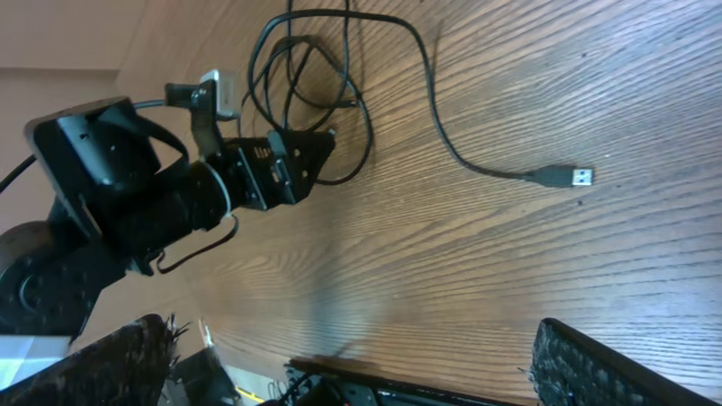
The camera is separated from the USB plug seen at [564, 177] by 28 cm.
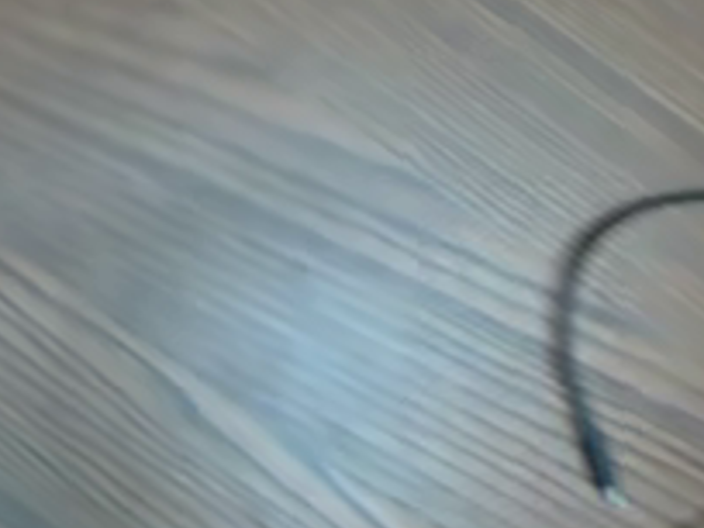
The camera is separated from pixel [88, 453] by 44 cm.
